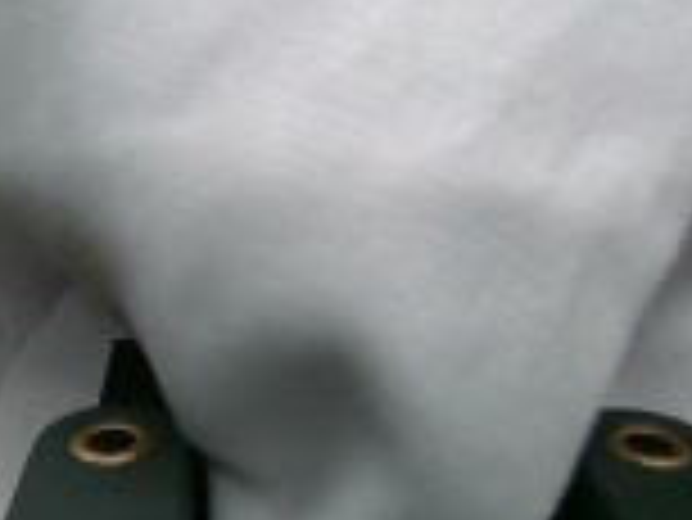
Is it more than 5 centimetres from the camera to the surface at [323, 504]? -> yes
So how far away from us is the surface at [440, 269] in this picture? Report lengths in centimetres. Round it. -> around 7 centimetres
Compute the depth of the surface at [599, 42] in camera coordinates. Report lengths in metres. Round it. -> around 0.07 metres
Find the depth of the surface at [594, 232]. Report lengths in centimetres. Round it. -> around 7 centimetres
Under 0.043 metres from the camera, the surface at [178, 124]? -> no
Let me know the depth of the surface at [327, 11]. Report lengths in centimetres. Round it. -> around 7 centimetres
